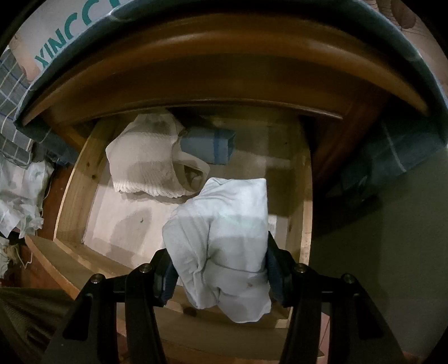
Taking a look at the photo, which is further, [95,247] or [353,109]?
[95,247]

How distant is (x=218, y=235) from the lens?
96 millimetres

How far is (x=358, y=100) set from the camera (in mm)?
92

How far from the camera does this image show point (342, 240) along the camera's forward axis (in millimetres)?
200

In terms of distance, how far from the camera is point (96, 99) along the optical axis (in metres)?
0.13

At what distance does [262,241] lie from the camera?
0.10m

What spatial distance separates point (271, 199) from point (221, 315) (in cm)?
16.4

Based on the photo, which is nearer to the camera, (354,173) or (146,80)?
(146,80)

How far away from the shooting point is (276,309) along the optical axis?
137mm

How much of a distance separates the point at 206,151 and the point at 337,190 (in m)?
0.20

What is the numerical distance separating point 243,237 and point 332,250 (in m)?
0.22

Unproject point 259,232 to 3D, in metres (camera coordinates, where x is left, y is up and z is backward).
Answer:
(-0.020, -0.029, -0.098)

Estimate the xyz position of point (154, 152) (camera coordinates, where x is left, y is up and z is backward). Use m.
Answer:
(0.096, 0.040, -0.224)

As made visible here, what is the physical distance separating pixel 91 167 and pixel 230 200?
30.7 centimetres

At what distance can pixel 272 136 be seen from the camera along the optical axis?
11.10 inches

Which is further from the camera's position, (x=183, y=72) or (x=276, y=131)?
(x=276, y=131)

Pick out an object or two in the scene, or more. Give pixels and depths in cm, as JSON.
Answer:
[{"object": "open drawer", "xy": [304, 196], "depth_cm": 16.7}]

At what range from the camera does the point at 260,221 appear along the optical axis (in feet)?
0.33
